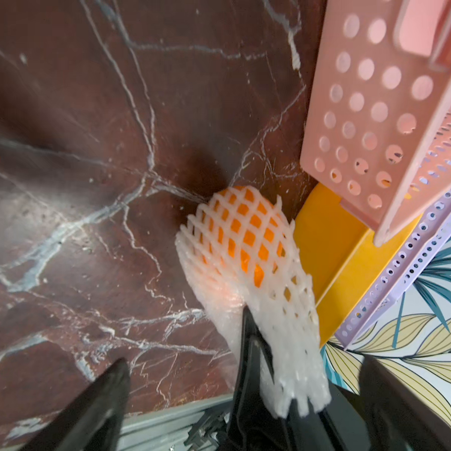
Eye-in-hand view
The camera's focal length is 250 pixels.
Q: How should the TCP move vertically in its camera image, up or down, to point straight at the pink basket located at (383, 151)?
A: In this camera frame, the fingers aim at the pink basket located at (383, 151) once they move up.
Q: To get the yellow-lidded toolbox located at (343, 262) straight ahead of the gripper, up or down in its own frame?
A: In the gripper's frame, the vertical direction toward the yellow-lidded toolbox located at (343, 262) is down.
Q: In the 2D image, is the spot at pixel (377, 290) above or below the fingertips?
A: The spot at pixel (377, 290) appears above the fingertips in the 2D image.
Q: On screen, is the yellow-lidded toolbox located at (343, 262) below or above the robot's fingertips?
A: The yellow-lidded toolbox located at (343, 262) appears above the robot's fingertips in the 2D image.
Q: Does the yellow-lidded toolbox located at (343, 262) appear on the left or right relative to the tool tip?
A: Aligning the TCP with the yellow-lidded toolbox located at (343, 262) requires a shift to the right.
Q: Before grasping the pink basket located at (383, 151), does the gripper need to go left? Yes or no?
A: No.
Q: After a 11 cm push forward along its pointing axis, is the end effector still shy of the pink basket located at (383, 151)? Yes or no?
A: No.
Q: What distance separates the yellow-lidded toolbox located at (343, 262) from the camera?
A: The picture puts the yellow-lidded toolbox located at (343, 262) at a depth of 19.6 cm.
